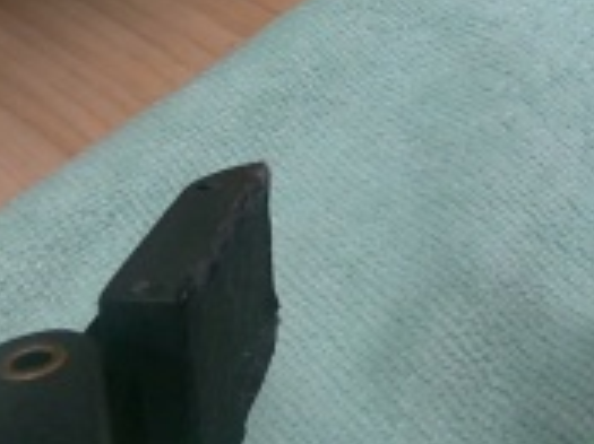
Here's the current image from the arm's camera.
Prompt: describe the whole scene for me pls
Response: A pale teal textured fabric covers most of the view, with a brown wood-grain surface showing at the top left. A dark, chunky gripper finger with a worn edge comes in from the bottom left, next to a rounded dark part with a brassy ring. Nothing else is sitting on the fabric in the visible area.

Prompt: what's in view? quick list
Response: Pale green-blue cloth, wood-grain surface, black gripper finger

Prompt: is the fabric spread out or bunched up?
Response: It's spread out mostly flat in the part we can see.

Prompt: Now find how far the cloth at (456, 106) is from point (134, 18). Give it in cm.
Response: around 9.6 centimeters

